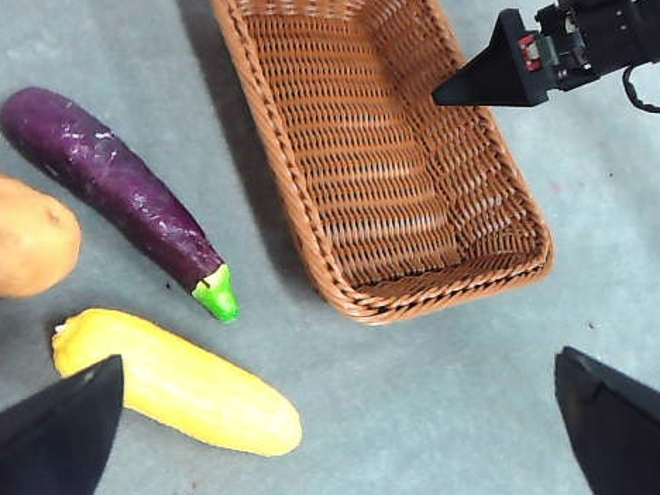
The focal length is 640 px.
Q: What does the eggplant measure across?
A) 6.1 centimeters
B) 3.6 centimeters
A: B
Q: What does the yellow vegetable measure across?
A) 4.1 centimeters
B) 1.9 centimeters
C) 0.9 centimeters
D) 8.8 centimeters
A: A
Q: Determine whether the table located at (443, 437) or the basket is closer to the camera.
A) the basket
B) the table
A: B
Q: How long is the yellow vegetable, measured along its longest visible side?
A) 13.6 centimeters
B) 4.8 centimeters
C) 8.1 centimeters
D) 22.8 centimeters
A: A
